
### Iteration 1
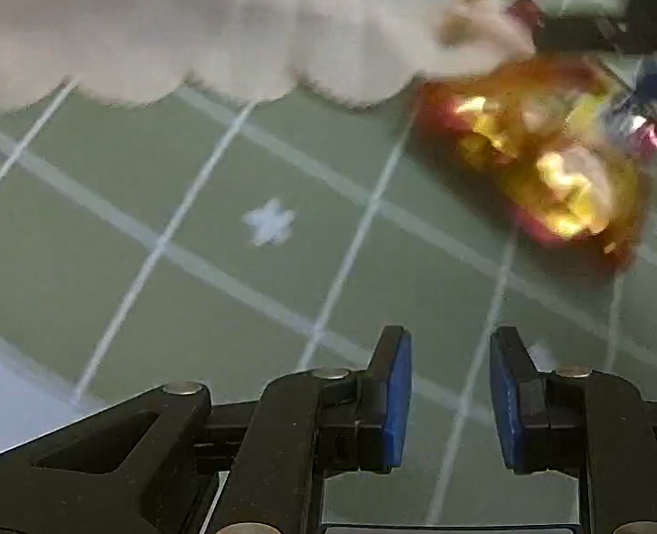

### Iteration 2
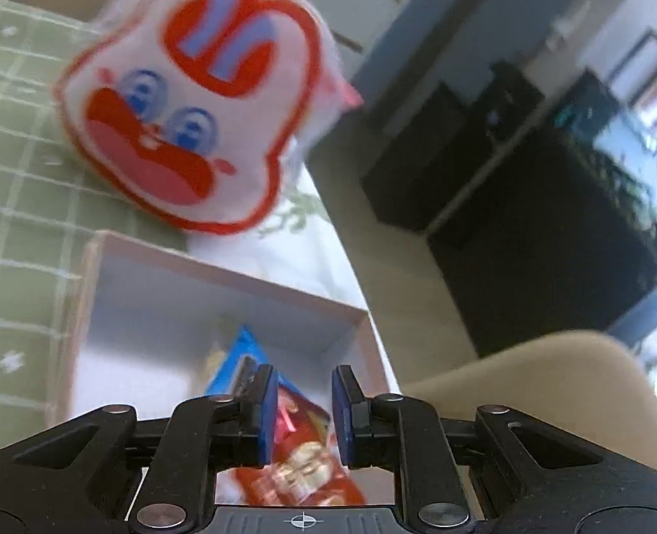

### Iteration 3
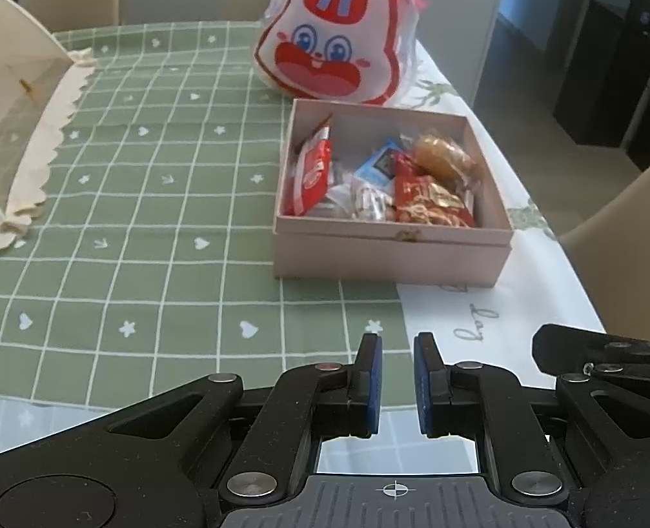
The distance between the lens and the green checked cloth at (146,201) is 478 mm.
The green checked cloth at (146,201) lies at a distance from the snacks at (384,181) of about 245 mm.
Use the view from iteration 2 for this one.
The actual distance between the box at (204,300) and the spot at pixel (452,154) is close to 2062 mm.
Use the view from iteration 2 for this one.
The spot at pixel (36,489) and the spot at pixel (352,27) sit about 1415 mm from each other.
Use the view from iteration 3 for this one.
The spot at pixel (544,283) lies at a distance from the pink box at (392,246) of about 157 mm.
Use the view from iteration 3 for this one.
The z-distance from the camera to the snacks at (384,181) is 459 mm.
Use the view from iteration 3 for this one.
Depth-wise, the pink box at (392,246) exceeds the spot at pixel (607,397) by 311 mm.
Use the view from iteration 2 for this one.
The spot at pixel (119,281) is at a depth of 272 mm.
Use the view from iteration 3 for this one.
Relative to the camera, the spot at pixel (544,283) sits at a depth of 423 mm.
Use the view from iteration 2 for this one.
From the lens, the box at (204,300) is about 300 mm away.
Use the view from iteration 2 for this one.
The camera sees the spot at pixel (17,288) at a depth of 262 mm.
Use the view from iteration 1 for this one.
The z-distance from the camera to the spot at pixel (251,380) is 183 mm.
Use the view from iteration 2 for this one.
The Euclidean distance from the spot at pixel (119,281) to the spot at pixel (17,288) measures 75 mm.
